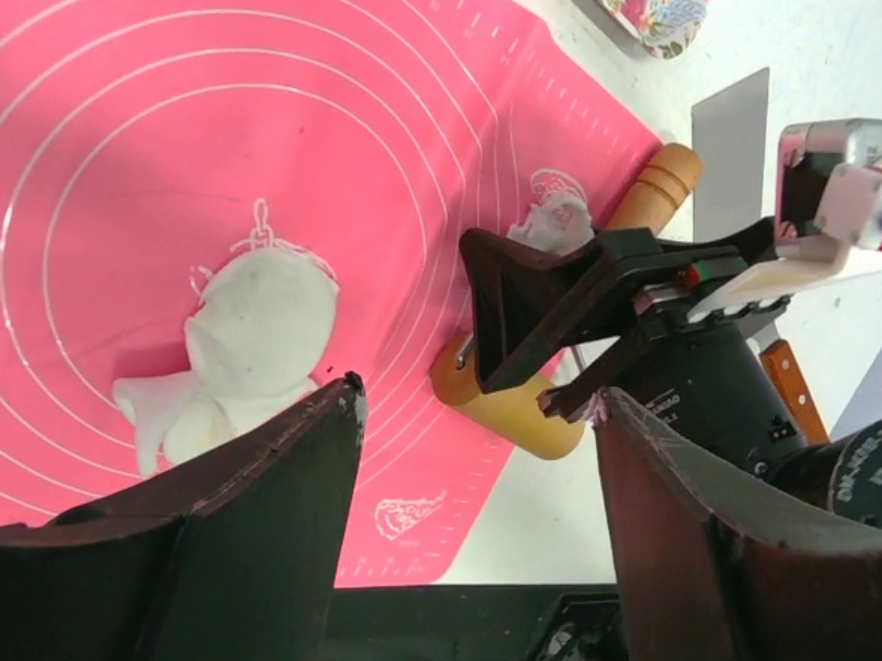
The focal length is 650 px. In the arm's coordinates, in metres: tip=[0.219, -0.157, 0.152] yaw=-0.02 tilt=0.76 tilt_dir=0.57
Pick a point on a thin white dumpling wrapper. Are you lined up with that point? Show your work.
Thin white dumpling wrapper: at (258, 331)
Going straight down, the gripper lands at: (260, 228)
Gap right in the image ≈ -0.009 m
Gap up in the image ≈ -0.042 m
Image right, in the arm's axes = (cos(yaw), sin(yaw)) = (cos(-0.02), sin(-0.02)) = (1.000, -0.020)
Image up, in the arm's axes = (-sin(yaw), cos(yaw)) = (0.020, 1.000)
Move = gap right × image right + gap up × image up = -0.009 × (1.000, -0.020) + (-0.042) × (0.020, 1.000) = (-0.010, -0.042) m
Target = tip + move = (0.219, -0.157) + (-0.010, -0.042) = (0.209, -0.199) m
Length of the move = √((-0.010)² + (-0.042)²) = 0.043 m
Lined up (within 0.02 m)? 0.043 ≥ 0.02, so no
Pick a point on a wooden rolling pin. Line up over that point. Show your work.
Wooden rolling pin: at (505, 412)
Going straight down, the gripper lands at: (260, 228)
Gap right in the image ≈ 0.091 m
Gap up in the image ≈ -0.105 m
Image right, in the arm's axes = (cos(yaw), sin(yaw)) = (cos(-0.02), sin(-0.02)) = (1.000, -0.020)
Image up, in the arm's axes = (-sin(yaw), cos(yaw)) = (0.020, 1.000)
Move = gap right × image right + gap up × image up = 0.091 × (1.000, -0.020) + (-0.105) × (0.020, 1.000) = (0.089, -0.107) m
Target = tip + move = (0.219, -0.157) + (0.089, -0.107) = (0.308, -0.264) m
Length of the move = √(0.089² + (-0.107)²) = 0.139 m
Lined up already (within 0.02 m)? 0.139 ≥ 0.02, so no
